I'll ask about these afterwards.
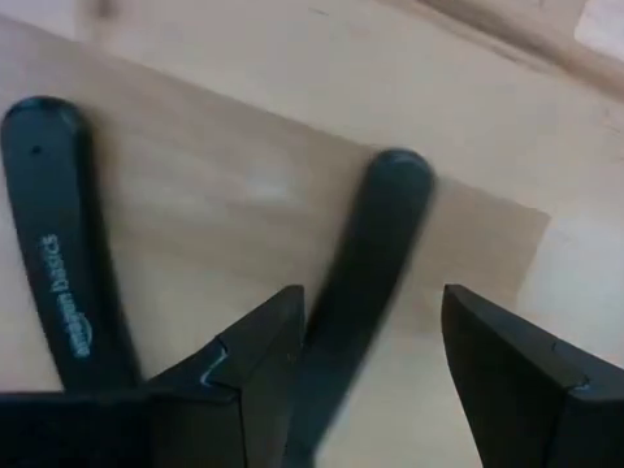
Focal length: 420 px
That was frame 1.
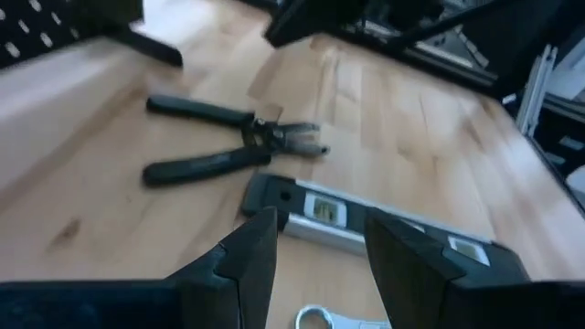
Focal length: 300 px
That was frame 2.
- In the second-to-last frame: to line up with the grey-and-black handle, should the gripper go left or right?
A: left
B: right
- A
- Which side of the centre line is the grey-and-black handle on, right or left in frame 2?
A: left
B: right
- A
